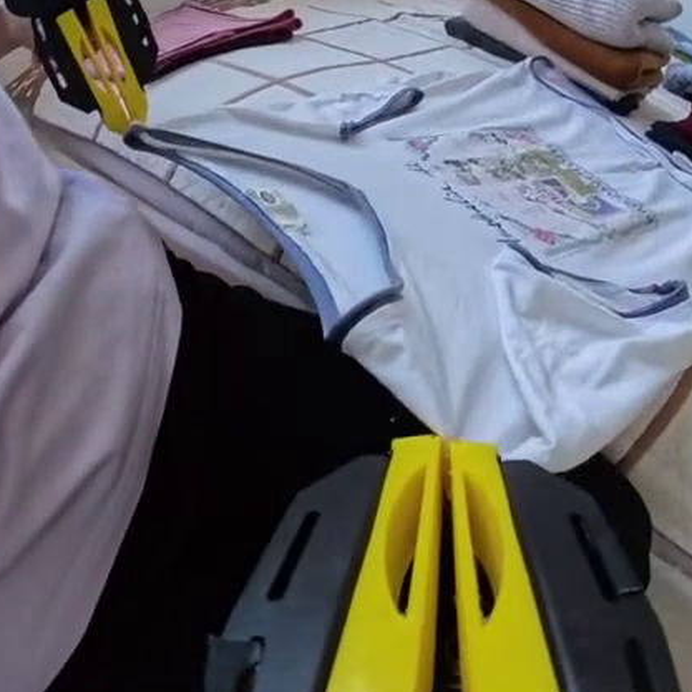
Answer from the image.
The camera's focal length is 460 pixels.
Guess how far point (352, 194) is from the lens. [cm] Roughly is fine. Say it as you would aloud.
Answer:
Forty-five centimetres
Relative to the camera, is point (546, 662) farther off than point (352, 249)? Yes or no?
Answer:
No
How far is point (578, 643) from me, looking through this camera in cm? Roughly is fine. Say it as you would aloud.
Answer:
Six centimetres
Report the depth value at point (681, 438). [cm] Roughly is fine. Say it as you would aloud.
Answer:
Thirty-one centimetres
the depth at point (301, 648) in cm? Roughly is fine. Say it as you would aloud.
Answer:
Six centimetres
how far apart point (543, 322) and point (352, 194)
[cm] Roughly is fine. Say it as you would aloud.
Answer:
Twenty-one centimetres
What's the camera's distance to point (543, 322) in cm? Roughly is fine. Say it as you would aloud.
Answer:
Thirty-six centimetres
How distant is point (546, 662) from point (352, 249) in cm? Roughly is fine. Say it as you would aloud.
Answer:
Thirty-nine centimetres
